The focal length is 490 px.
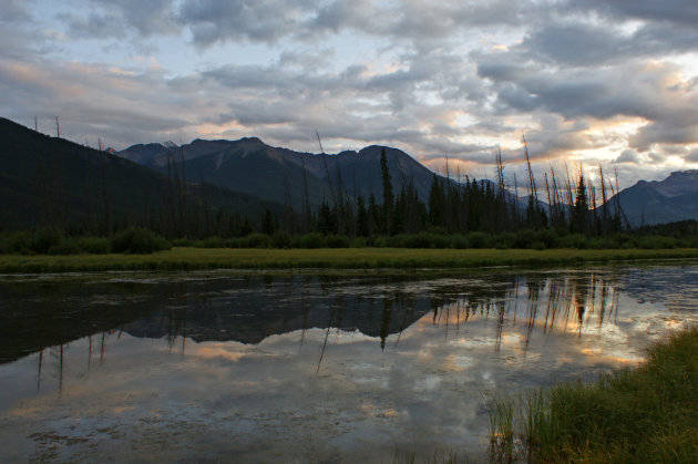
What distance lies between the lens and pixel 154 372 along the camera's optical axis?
397 inches

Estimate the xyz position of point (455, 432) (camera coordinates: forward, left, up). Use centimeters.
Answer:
(702, -153, -287)

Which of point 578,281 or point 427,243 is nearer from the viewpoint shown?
point 578,281

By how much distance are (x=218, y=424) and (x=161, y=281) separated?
20.7 metres

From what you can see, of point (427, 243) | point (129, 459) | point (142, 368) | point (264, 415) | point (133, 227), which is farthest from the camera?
point (427, 243)

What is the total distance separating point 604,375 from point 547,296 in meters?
12.4

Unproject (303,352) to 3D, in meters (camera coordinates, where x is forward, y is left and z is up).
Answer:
(11.77, 1.10, -2.89)

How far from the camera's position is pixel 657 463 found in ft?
17.3

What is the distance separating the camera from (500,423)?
665cm

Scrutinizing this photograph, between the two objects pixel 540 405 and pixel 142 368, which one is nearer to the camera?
pixel 540 405

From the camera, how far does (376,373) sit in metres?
9.92

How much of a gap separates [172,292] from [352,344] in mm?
12381

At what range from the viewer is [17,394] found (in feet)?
28.5

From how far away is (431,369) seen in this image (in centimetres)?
1020

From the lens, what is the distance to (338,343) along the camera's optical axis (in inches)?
499

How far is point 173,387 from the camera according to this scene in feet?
30.1

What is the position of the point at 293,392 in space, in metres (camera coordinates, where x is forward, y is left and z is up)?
(8.80, 1.00, -2.88)

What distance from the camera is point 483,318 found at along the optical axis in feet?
53.0

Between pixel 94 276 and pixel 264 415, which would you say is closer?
pixel 264 415

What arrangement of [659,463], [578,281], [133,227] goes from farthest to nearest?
[133,227] > [578,281] > [659,463]

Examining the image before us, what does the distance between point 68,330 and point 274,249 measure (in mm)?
39213

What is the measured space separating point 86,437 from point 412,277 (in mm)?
23654

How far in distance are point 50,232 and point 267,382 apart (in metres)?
40.6
